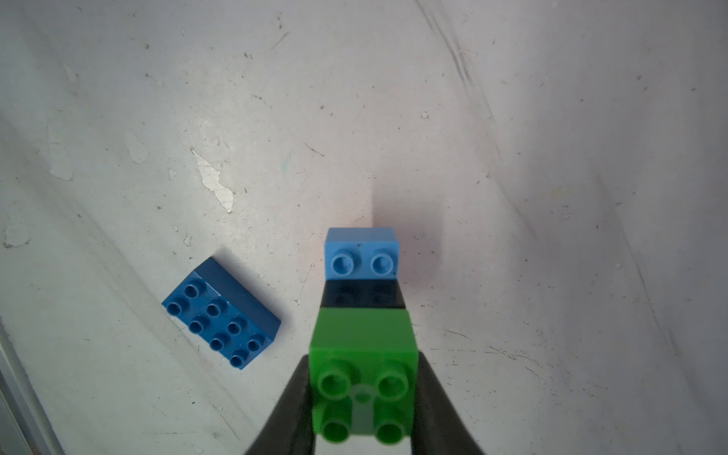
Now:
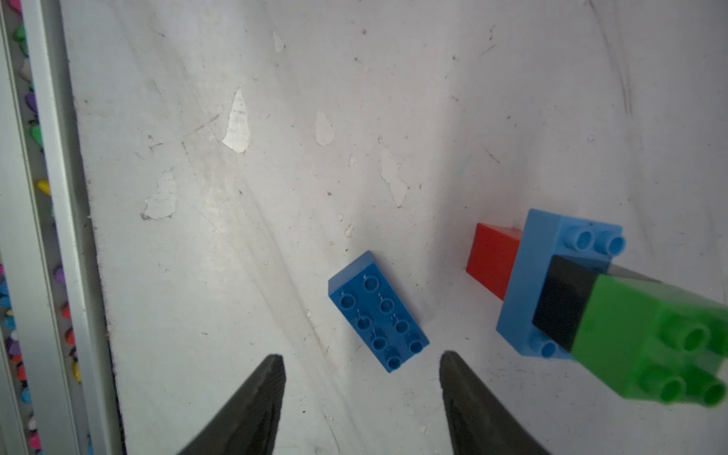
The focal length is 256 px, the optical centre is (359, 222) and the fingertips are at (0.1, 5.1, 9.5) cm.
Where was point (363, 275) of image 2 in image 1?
[185, 283]
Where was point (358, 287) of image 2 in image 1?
[182, 295]
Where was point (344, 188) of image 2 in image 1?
[171, 201]
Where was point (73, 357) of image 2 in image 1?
out of view
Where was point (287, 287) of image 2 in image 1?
[146, 296]
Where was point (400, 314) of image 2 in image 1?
[236, 316]
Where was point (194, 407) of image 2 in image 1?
[98, 400]
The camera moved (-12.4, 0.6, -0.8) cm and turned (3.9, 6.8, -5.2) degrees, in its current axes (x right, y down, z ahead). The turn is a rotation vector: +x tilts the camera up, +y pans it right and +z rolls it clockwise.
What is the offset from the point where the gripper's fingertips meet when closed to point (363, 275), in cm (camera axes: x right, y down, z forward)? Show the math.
In image 1: (185, 283)
Lens distortion: small
Without the rotation = (185, 283) rotated by (-3.9, -6.8, 5.2) degrees = (126, 289)
Disparity in x = 126 - 363 = -237 px
Pixels from centre = 126 - 359 = -233 px
Depth = (focal length × move right - pixels from centre × move ahead) / disparity = (256 × (-12.4) - (-233) × (-0.8)) / (-237) = (-3174.4 - 186.4) / (-237) = -3360.8 / (-237) = 14.2 cm
Right of the camera ≈ 0.2 cm
Down from the camera ≈ 2.7 cm
Offset = (right, down, depth) - fingertips = (0.2, 2.7, 14.2) - (0.1, 5.1, 9.5) = (0.1, -2.4, 4.7) cm
Is that point where the fingertips would close? no
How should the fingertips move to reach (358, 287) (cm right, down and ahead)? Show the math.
In image 1: (182, 295)
Lens distortion: small
Without the rotation = (182, 295) rotated by (-3.9, -6.8, 5.2) degrees = (120, 303)
Disparity in x = 120 - 358 = -238 px
Pixels from centre = 120 - 359 = -239 px
Depth = (focal length × move right - pixels from centre × move ahead) / disparity = (256 × (-12.4) - (-239) × (-0.8)) / (-238) = (-3174.4 - 191.2) / (-238) = -3365.6 / (-238) = 14.1 cm
Right of the camera ≈ -0.1 cm
Down from the camera ≈ 3.3 cm
Offset = (right, down, depth) - fingertips = (-0.1, 3.3, 14.1) - (0.1, 5.1, 9.5) = (-0.2, -1.8, 4.6) cm
Is that point where the fingertips would close? no
